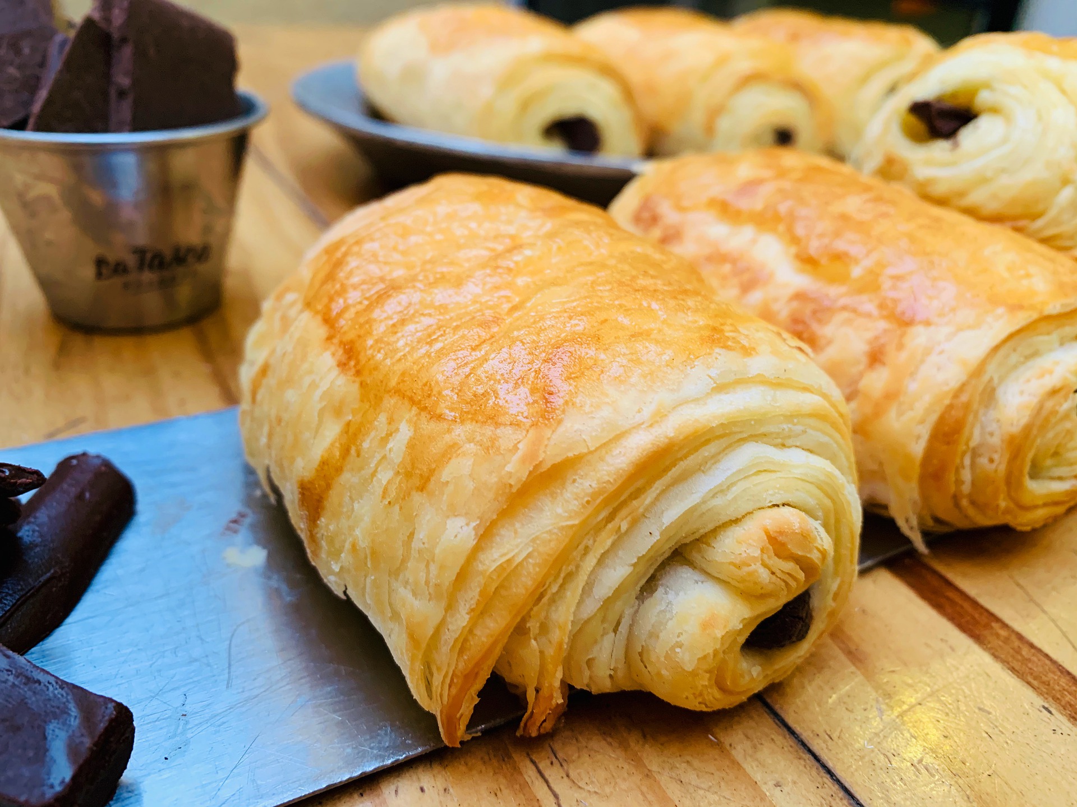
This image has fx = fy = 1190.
Straight-line distance, the chocolate filling inside pastry at (942, 117) to the dark chocolate chunk at (77, 86)? [mm] 235 mm
How much distance separates the camera from the dark chocolate chunk at (77, 86)? [mm] 322 mm
How far into the scene is the chocolate filling inside pastry at (942, 117), counting from the camera? [mm] 325 mm
